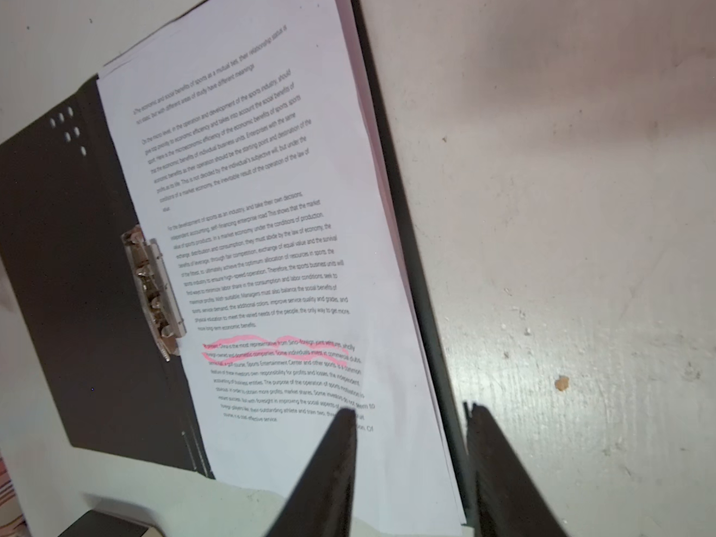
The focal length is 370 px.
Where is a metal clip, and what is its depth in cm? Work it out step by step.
Location: (141, 251)
Edges: (133, 227), (176, 355)
Apparent size = √((176 - 133)² + (355 - 227)²) = 135 px
Real size ≈ 10.1 cm
Depth = focal length × real size / apparent size = 370 × 10.1 / 135 = 27.7 cm
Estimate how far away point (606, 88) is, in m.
0.140
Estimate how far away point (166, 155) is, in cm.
25.3
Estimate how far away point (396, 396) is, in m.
0.212
